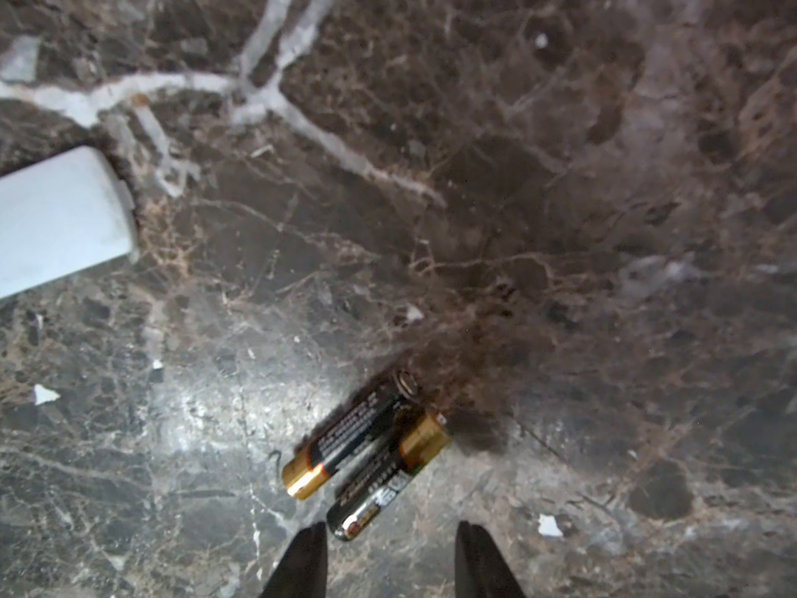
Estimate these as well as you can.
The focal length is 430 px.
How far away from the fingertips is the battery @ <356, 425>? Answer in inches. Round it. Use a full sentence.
Measured from the fingertips, the battery @ <356, 425> is 1 inch away.
